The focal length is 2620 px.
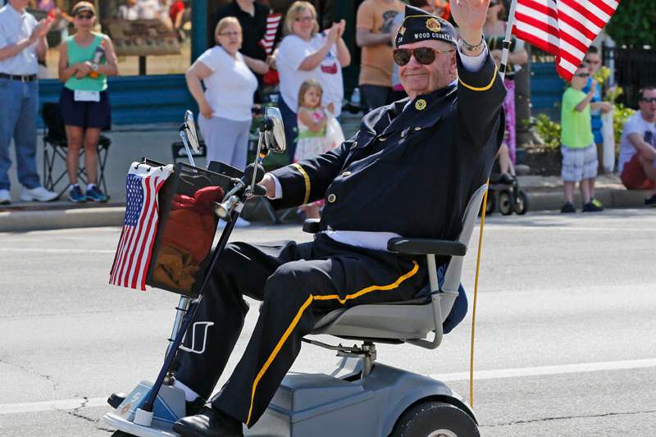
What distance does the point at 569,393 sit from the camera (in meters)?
12.6

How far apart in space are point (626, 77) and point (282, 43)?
50.1ft

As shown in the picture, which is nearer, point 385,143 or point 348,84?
point 385,143

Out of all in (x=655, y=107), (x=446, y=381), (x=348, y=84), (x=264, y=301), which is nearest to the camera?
(x=264, y=301)

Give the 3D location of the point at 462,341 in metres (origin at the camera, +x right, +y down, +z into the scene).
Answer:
(0.76, 0.69, 14.77)

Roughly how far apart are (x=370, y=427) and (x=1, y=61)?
16231 millimetres

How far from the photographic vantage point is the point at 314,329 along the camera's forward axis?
30.6 feet

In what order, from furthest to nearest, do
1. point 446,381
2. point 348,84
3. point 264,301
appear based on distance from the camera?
1. point 348,84
2. point 446,381
3. point 264,301

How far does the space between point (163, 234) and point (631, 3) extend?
33.5m

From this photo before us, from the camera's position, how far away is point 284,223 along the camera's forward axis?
83.5 feet

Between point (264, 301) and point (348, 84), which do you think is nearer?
point (264, 301)

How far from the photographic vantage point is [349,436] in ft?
31.2

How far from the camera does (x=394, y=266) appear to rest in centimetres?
967

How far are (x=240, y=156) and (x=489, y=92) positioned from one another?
53.3 feet

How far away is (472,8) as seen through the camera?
30.0 ft

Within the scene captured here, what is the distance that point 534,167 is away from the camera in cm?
3212

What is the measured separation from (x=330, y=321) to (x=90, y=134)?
16.7 metres

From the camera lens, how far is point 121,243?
9312 millimetres

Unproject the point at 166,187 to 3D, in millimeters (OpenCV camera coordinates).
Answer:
(-565, -109, 9172)

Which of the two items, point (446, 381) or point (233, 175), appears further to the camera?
point (446, 381)

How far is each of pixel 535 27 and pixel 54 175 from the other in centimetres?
1709

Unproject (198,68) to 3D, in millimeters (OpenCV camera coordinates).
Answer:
(-1223, -1412, 24625)

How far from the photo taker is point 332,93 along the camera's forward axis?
2648 centimetres
